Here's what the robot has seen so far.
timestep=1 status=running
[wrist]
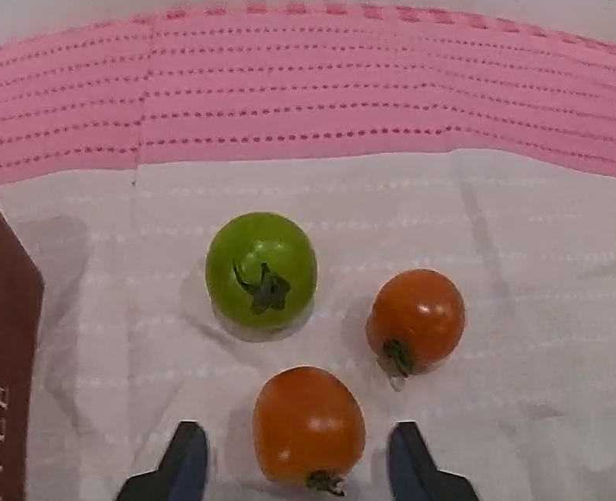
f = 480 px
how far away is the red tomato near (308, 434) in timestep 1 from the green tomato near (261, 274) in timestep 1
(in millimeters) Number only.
49

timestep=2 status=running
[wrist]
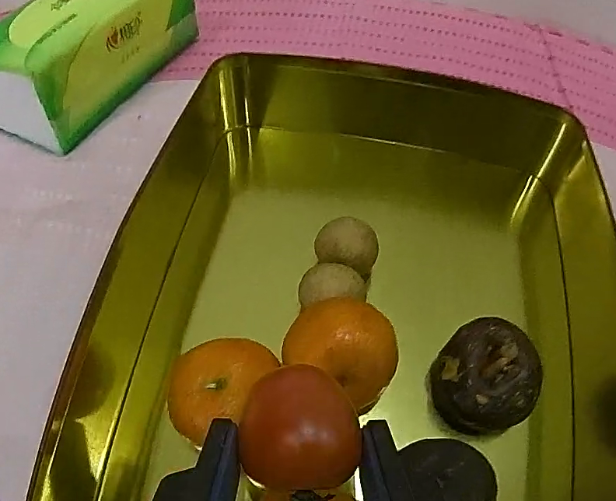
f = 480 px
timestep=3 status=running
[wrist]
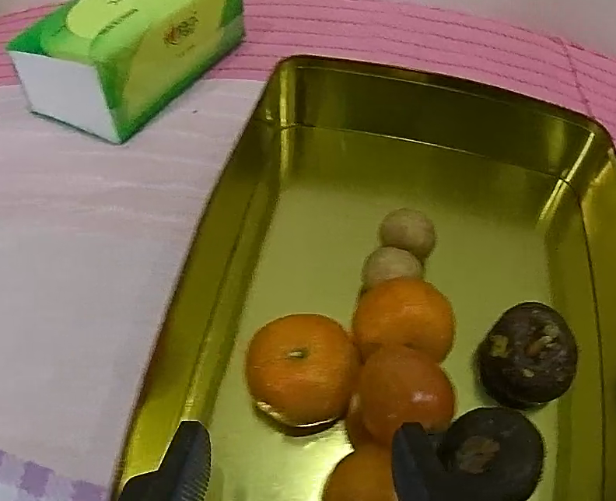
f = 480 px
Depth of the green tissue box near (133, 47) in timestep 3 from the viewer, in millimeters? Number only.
236

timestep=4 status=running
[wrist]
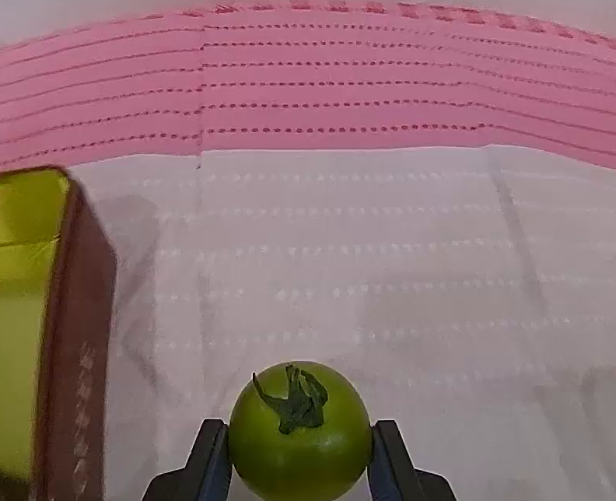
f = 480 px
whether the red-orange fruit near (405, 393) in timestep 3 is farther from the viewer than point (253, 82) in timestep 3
Nope.

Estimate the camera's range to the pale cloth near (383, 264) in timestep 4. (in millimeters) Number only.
199

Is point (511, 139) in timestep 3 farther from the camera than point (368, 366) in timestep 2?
Yep.

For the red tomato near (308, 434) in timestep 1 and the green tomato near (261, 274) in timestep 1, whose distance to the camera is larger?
green tomato

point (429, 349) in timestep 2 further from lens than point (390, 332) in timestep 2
Yep.

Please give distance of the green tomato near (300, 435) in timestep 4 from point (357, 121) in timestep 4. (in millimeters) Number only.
183

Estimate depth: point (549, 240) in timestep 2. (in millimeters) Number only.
214

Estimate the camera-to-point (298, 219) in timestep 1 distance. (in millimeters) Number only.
194

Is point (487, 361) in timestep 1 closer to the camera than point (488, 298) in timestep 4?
Yep.

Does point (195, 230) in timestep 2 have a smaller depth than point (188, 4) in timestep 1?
Yep.

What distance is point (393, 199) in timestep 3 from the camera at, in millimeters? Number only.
239

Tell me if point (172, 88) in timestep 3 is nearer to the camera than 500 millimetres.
Yep.

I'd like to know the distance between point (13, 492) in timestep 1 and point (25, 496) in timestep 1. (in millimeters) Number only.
8

